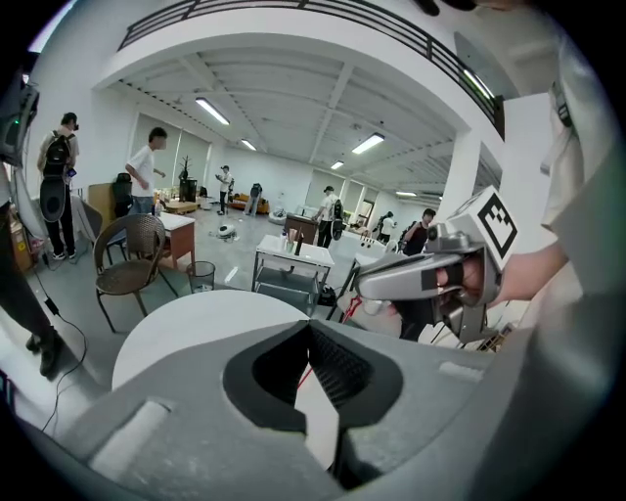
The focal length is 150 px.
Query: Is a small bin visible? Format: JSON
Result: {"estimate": true}
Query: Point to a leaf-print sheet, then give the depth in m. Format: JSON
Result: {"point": null, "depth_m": null}
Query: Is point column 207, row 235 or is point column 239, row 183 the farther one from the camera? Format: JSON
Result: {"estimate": "point column 239, row 183"}
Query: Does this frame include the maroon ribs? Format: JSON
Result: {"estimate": false}
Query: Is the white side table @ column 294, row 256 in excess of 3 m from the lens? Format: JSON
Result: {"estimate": false}
